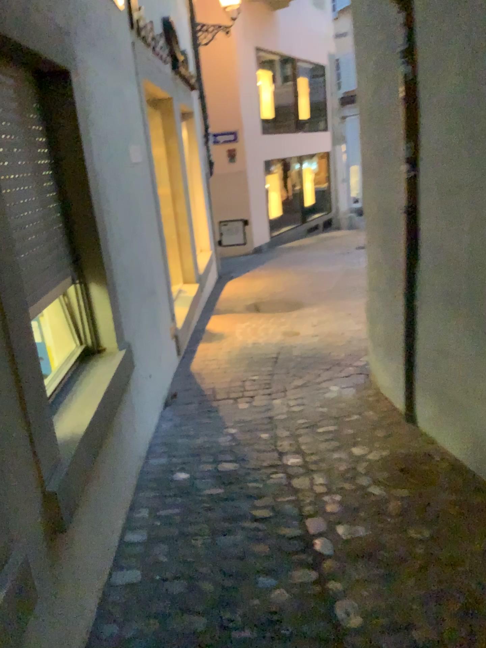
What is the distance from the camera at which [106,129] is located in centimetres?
264

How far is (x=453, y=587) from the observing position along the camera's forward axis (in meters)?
1.72

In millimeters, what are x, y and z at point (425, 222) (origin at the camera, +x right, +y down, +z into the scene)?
(831, -427, 2445)

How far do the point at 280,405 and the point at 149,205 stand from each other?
5.35 ft

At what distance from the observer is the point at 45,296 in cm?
178

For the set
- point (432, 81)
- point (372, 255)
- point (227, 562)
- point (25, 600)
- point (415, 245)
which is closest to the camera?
point (25, 600)

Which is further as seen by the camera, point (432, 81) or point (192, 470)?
point (192, 470)

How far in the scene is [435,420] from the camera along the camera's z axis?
8.54 ft

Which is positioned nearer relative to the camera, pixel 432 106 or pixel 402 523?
pixel 402 523

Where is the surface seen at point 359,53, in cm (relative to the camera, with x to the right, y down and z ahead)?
(61, -138, 282)

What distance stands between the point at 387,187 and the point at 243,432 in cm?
155

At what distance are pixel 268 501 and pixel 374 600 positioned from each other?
0.70 metres

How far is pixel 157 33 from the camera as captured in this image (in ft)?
15.4

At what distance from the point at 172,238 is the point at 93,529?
339cm

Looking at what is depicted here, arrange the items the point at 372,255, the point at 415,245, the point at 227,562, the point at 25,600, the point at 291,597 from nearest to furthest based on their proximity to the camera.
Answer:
the point at 25,600
the point at 291,597
the point at 227,562
the point at 415,245
the point at 372,255

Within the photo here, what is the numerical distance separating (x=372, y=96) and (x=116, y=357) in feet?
6.00

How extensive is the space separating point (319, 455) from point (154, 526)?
35.5 inches

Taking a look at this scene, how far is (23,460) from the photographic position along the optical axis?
50.8 inches

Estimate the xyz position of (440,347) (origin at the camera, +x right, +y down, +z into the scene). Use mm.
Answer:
(909, 137, 2469)

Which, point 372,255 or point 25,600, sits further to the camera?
point 372,255

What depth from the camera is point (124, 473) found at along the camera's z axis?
7.52 feet

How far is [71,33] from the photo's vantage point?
209 cm

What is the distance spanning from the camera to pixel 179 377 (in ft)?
13.3
